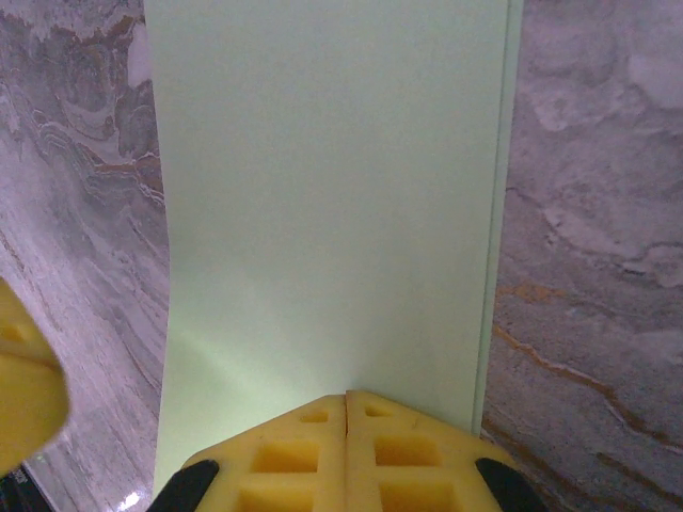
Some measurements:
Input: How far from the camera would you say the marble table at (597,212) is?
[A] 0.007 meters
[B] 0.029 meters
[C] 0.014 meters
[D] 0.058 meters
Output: D
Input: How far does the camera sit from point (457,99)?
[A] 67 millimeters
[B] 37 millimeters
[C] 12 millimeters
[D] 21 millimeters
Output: A
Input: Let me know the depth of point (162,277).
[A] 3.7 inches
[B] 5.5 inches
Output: B
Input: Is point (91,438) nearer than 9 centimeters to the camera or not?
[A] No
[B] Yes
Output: A
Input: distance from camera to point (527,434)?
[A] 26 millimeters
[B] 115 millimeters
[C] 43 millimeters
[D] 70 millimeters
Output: D
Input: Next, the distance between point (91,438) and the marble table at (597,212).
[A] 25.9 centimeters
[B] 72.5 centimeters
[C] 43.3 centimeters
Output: A
